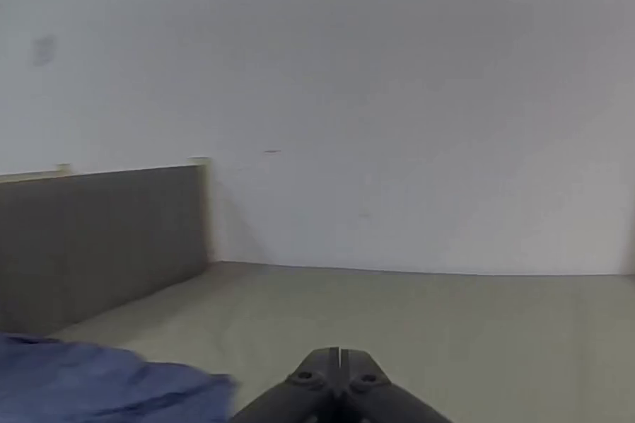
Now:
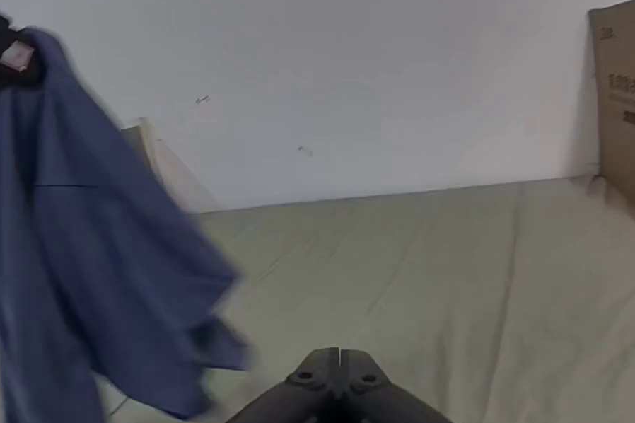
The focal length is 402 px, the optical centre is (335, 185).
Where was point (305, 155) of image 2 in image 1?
[367, 223]
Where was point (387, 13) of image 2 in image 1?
[468, 95]
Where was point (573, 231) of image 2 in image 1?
[632, 325]
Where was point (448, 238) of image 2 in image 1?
[512, 323]
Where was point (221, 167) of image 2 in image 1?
[278, 222]
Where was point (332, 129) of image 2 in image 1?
[399, 201]
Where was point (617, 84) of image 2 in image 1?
out of view
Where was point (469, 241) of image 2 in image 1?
[534, 327]
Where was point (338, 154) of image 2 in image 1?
[400, 227]
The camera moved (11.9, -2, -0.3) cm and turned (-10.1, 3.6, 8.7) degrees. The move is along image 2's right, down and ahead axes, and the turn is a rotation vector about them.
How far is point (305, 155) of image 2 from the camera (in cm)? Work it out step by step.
Match in image 1: (367, 223)
Lens distortion: small
Corrected for the turn = (367, 223) rotated by (10.1, -3.6, -8.7) degrees = (342, 149)
Shift in x = 342 − 305 = 37 px
Pixels from centre = 342 − 335 = 7 px
Depth = (focal length × move right − pixels from centre × move ahead) / shift = (402 × 11.9 − 7 × (-0.3)) / 37 = (4783.8 − (-2.1)) / 37 = 4785.9 / 37 = 129.3 cm
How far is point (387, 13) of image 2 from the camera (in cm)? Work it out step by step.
Match in image 1: (468, 95)
Lens distortion: too large to triangulate
Estimated depth ≈ 111.2 cm
